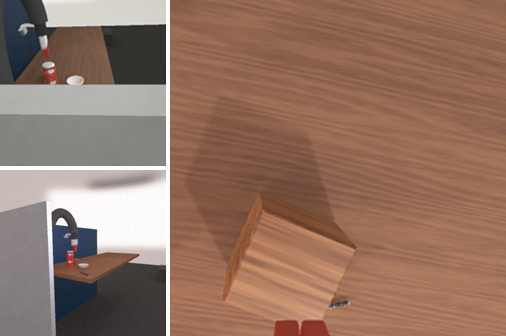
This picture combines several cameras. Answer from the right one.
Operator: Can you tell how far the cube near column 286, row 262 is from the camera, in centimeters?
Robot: 19.2 cm
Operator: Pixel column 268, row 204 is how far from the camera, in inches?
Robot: 8.1 in
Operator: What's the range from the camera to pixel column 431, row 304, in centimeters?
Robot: 27.1 cm
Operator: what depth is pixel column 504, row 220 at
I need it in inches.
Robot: 10.8 in
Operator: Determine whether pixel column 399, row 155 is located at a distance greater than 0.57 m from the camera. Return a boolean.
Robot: False
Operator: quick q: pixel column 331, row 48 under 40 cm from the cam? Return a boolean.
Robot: True
